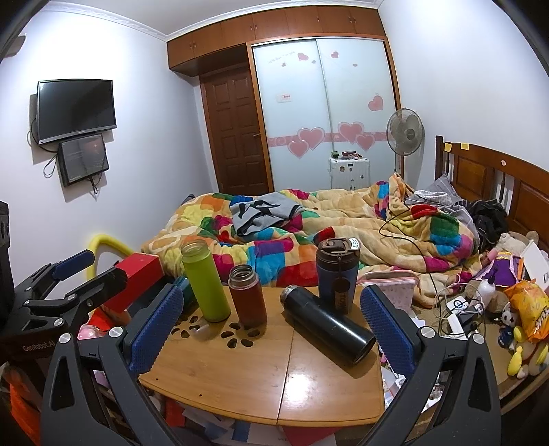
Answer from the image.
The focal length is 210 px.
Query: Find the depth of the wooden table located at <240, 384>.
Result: Around 0.28 meters.
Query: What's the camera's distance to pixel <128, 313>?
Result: Around 0.58 meters.
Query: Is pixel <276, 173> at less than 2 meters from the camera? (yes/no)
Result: No.
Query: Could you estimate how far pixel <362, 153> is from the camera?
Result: Around 2.07 meters.
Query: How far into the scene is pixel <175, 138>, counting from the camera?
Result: Around 2.20 meters.
